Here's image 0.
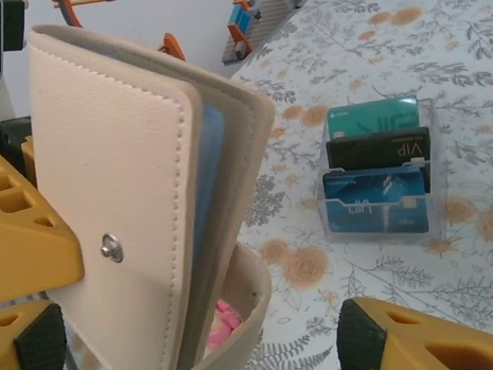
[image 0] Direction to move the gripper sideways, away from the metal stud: right.
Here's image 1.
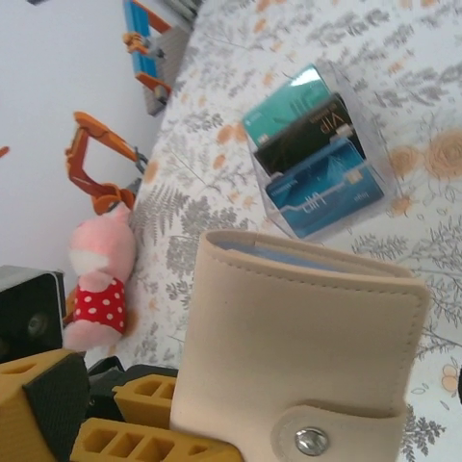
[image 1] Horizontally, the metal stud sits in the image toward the right.
